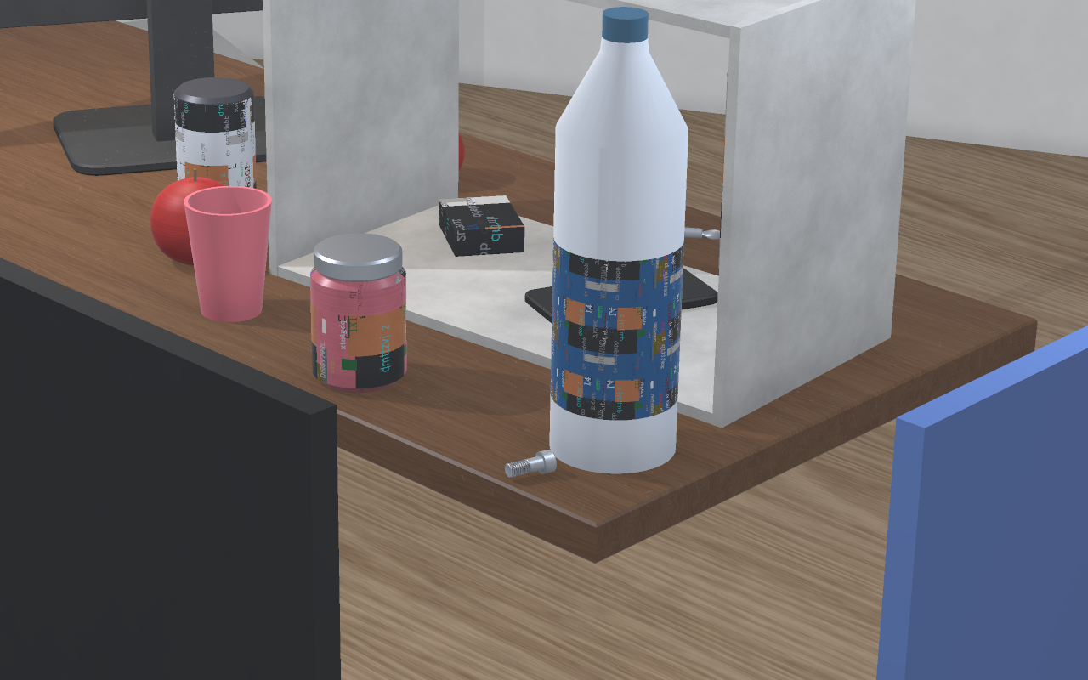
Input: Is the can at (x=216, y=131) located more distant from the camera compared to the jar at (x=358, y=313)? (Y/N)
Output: Y
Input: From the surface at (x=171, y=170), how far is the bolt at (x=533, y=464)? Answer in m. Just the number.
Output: 0.7
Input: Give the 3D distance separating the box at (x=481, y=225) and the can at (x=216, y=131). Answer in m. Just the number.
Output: 0.2
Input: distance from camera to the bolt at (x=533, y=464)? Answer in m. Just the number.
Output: 1.8
